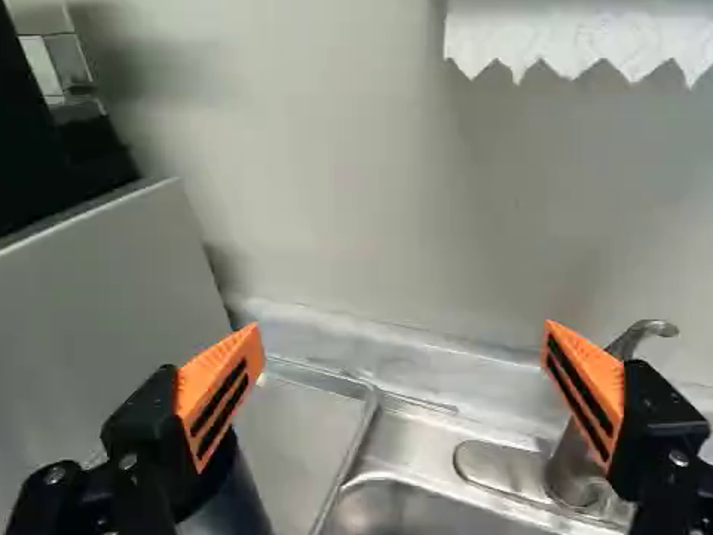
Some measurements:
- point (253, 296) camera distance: 60.7 cm.
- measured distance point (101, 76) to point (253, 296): 36.0 cm.
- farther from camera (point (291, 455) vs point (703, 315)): Point (291, 455).
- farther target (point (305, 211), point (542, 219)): Point (305, 211).
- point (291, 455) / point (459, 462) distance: 21.2 cm.
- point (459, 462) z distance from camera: 43.5 cm.
